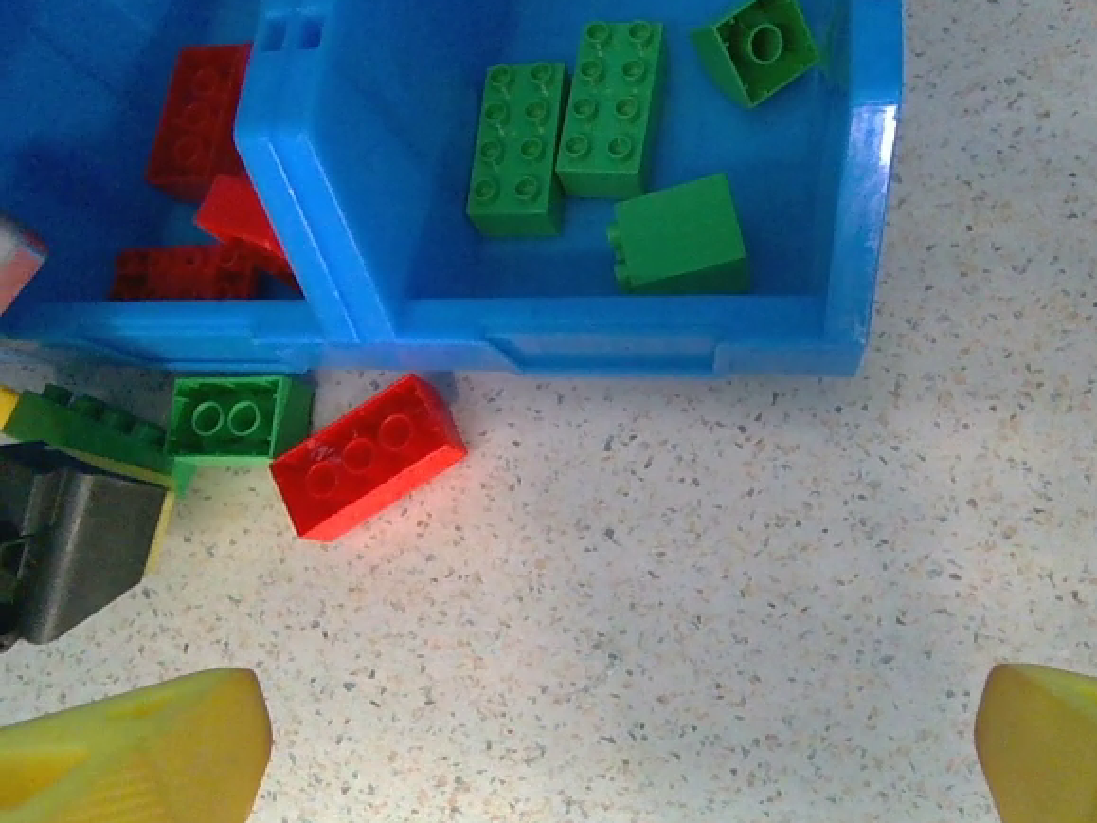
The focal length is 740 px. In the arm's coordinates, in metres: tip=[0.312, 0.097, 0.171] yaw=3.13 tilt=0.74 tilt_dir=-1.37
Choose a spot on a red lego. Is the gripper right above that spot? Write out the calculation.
Red lego: pixel (393, 442)
Spot straight below the gripper: (711, 659)
Error right in the image ≈ -0.107 m
Error up in the image ≈ 0.074 m
Image right, in the arm's axes = (cos(yaw), sin(yaw)) = (cos(3.13), sin(3.13)) = (-1.000, 0.012)
Image up, in the arm's axes = (-sin(yaw), cos(yaw)) = (-0.012, -1.000)
Move = error right × image right + error up × image up = -0.107 × (-1.000, 0.012) + 0.074 × (-0.012, -1.000) = (0.106, -0.075) m
New position = tip + move = (0.312, 0.097) + (0.106, -0.075) = (0.418, 0.022) m
Distance to move = √(0.106² + (-0.075)²) = 0.130 m
Lined up (within 0.02 m)? 0.130 ≥ 0.02, so no
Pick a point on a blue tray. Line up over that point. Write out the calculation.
Blue tray: pixel (355, 128)
Spot straight below the gripper: (711, 659)
Error right in the image ≈ -0.085 m
Error up in the image ≈ 0.144 m
Image right, in the arm's axes = (cos(yaw), sin(yaw)) = (cos(3.13), sin(3.13)) = (-1.000, 0.012)
Image up, in the arm's axes = (-sin(yaw), cos(yaw)) = (-0.012, -1.000)
Move = error right × image right + error up × image up = -0.085 × (-1.000, 0.012) + 0.144 × (-0.012, -1.000) = (0.083, -0.145) m
New position = tip + move = (0.312, 0.097) + (0.083, -0.145) = (0.395, -0.048) m
Distance to move = √(0.083² + (-0.145)²) = 0.167 m
Already lined up (within 0.02 m)? 0.167 ≥ 0.02, so no
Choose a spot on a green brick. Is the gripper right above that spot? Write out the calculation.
Green brick: pixel (609, 139)
Spot straight below the gripper: (711, 659)
Error right in the image ≈ -0.026 m
Error up in the image ≈ 0.179 m
Image right, in the arm's axes = (cos(yaw), sin(yaw)) = (cos(3.13), sin(3.13)) = (-1.000, 0.012)
Image up, in the arm's axes = (-sin(yaw), cos(yaw)) = (-0.012, -1.000)
Move = error right × image right + error up × image up = -0.026 × (-1.000, 0.012) + 0.179 × (-0.012, -1.000) = (0.024, -0.179) m
New position = tip + move = (0.312, 0.097) + (0.024, -0.179) = (0.336, -0.082) m
Distance to move = √(0.024² + (-0.179)²) = 0.181 m
Lined up (within 0.02 m)? 0.181 ≥ 0.02, so no
